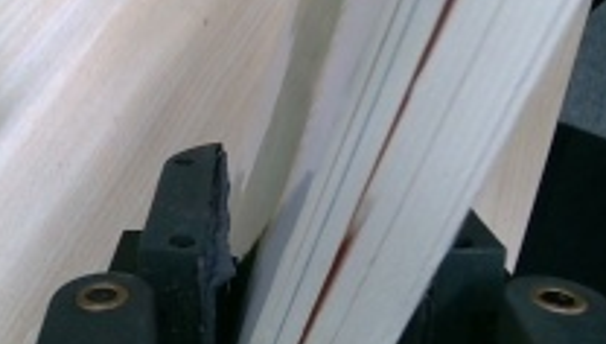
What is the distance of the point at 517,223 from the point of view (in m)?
0.264

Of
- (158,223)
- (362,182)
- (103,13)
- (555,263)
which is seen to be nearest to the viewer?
(362,182)

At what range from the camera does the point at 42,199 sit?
217 mm

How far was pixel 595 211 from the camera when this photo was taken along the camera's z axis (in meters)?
0.341

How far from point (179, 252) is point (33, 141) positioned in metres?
0.171

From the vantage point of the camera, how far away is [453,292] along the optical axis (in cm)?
7.9

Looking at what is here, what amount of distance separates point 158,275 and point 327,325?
0.87 inches

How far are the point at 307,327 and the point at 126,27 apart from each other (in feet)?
0.701

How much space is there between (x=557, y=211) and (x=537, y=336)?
0.949ft

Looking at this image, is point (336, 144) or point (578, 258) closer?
point (336, 144)

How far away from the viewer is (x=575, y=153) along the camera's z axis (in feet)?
1.189

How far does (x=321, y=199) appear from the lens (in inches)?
2.57

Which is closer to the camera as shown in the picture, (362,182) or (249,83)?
(362,182)

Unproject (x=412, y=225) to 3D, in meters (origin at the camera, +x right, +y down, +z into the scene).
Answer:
(0.011, 0.005, 0.064)

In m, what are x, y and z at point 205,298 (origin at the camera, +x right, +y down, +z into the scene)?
(-0.012, 0.016, 0.079)

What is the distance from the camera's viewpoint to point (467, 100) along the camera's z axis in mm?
58

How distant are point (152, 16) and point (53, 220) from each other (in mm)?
98

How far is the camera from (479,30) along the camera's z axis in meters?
0.055

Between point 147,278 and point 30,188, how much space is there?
160 millimetres

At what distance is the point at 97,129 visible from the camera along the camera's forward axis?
0.233m

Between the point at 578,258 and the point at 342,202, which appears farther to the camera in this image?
the point at 578,258

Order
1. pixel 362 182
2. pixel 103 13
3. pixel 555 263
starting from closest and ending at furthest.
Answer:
pixel 362 182
pixel 103 13
pixel 555 263

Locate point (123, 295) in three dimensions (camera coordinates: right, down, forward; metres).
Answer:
(-0.021, 0.014, 0.071)
